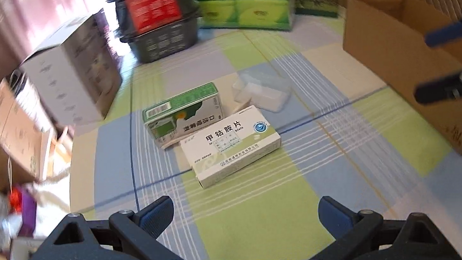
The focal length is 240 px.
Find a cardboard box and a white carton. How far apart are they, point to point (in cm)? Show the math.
Cardboard box: pixel (236, 141), depth: about 31.1 cm
White carton: pixel (73, 73), depth: about 31.4 cm
Offset in the image plane: about 30.4 cm
Depth offset = 31.4 - 31.1 = 0.3 cm
Total distance = sqrt(offset in the image plane^2 + depth offset^2) = sqrt(30.4^2 + 0.3^2) = 30.4 cm
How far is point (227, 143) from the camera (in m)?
0.31
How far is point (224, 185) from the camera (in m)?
0.30
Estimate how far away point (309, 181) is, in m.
0.29
